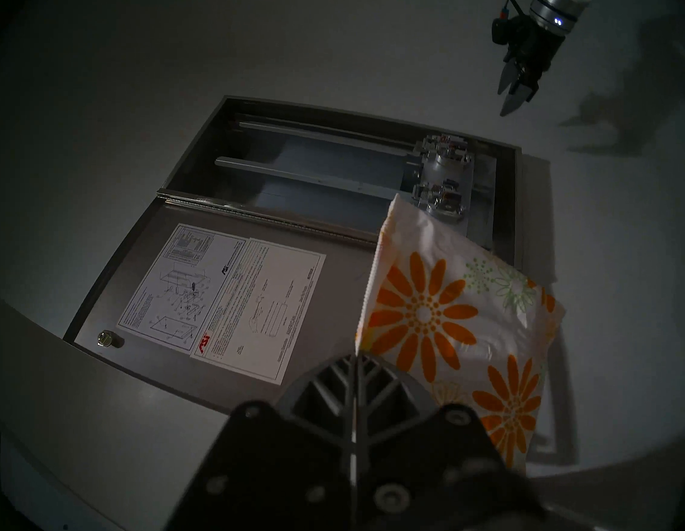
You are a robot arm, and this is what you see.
what depth is point (x=382, y=118) at
I need it in mm. A rough figure will do. Reply in plain English.
The depth at point (x=382, y=118) is 584 millimeters.

How much farther into the scene does point (x=162, y=180) lie than point (x=592, y=272) (mm)? A rough figure will do. Reply in plain English.
How much farther point (x=162, y=180) is than point (x=592, y=272) from the camera: 149 millimeters.

How far into the scene is point (x=202, y=245), counting from the camera (mm)? A rough figure will do. Reply in plain English.
Relative to the camera, point (x=202, y=245) sits at a depth of 485 millimeters.

Out of point (x=483, y=103) and point (x=201, y=248), which is closer in? Reply in plain English.
Between point (x=483, y=103) and point (x=201, y=248), the lens is nearest to point (x=201, y=248).

Tell me the distance from the viewpoint to point (x=235, y=24). I need it in mm. A rough figure will do. Reply in plain English.
From where the picture was taken, point (x=235, y=24) is about 736 millimeters away.

